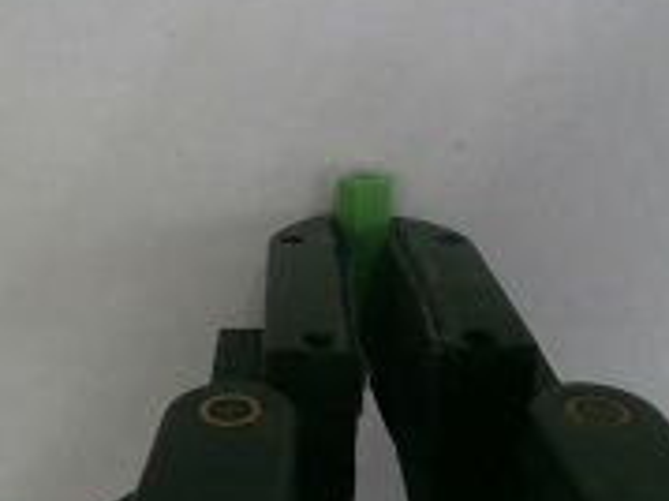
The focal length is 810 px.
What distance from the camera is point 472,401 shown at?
7.7 cm

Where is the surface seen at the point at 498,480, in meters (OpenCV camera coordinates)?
(0.016, 0.023, 0.080)

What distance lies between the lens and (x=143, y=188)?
10.4cm

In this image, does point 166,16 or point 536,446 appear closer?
point 536,446

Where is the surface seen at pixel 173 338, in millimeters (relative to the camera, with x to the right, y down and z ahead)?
(-22, 12, 108)

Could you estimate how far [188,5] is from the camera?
10.0 centimetres

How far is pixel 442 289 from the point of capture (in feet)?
0.275

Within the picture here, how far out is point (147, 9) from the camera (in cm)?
9.9

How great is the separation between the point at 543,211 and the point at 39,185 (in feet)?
0.218

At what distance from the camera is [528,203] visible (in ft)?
0.360

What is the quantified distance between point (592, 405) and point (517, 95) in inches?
1.81

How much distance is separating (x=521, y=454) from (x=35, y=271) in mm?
66

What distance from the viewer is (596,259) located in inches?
4.43

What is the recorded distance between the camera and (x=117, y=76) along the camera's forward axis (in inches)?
3.96

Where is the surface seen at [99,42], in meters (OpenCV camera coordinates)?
(-0.029, -0.026, 0.099)

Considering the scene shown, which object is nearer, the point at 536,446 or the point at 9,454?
the point at 536,446

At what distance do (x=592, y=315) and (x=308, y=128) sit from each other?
47 millimetres

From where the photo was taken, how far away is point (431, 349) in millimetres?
77

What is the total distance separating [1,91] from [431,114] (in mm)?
55

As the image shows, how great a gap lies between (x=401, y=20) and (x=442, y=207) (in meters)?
0.024
